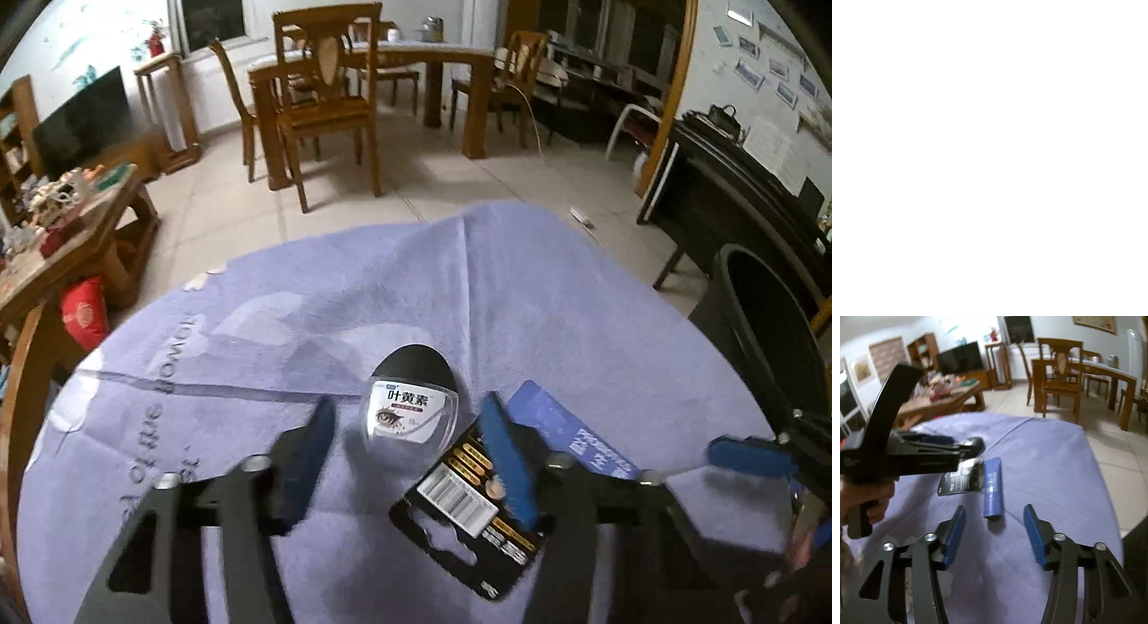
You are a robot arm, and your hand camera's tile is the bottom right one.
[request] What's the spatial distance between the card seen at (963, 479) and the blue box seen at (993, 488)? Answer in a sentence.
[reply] Measured point to point, the card seen at (963, 479) and the blue box seen at (993, 488) are 0.053 m apart.
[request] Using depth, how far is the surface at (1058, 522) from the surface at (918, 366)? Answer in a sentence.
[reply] The actual distance between the surface at (1058, 522) and the surface at (918, 366) is close to 0.203 m.
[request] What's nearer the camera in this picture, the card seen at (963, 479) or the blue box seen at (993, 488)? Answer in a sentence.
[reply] Between the card seen at (963, 479) and the blue box seen at (993, 488), the one that comes first in depth is the blue box.
